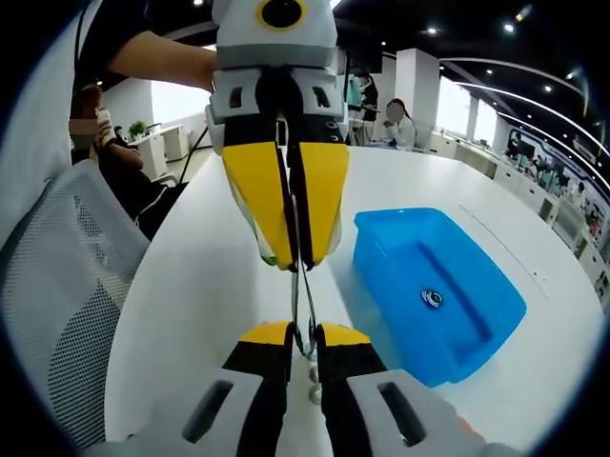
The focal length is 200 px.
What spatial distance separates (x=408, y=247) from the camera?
22.7 centimetres

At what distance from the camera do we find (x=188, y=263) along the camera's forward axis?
0.197 meters

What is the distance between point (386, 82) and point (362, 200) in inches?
178.36

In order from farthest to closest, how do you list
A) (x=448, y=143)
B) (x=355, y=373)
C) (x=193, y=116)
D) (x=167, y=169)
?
(x=193, y=116) → (x=167, y=169) → (x=448, y=143) → (x=355, y=373)

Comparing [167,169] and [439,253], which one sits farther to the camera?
[167,169]

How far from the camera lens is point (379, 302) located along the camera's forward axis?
0.161 metres

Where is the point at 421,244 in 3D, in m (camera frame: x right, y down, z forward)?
(0.147, 0.014, 0.227)

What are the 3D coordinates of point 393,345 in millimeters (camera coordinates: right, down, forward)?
(70, 90, 134)

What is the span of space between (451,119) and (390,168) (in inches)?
193.95

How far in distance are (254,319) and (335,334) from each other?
9.1 cm

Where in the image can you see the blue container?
(477, 328)

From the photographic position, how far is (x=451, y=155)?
224.6 centimetres

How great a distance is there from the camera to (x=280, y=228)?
0.077 m

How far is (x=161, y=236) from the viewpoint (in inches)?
9.11

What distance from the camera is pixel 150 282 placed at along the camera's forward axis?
167mm

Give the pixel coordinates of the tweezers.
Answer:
[297,276]

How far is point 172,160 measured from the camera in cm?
318.3

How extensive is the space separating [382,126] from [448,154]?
126.4 centimetres

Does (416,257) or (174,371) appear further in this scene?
(416,257)
